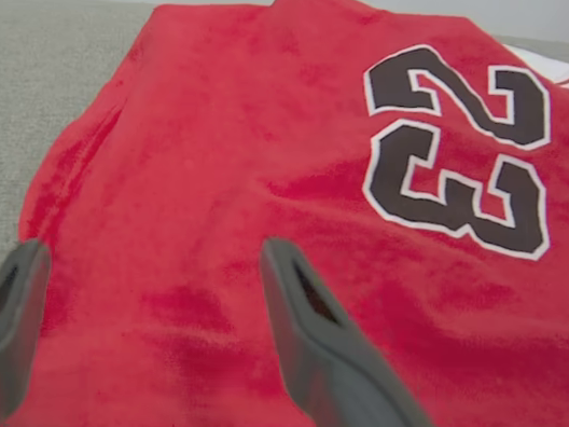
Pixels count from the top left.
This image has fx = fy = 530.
<question>Say the depth of the point at [465, 65]. Report lengths in mm. Number only.</question>
<answer>258</answer>
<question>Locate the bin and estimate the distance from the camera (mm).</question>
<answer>not in view</answer>
<question>Give a pixel on the garment, and its distance along the optical axis in mm.</question>
<answer>[420, 234], 213mm</answer>
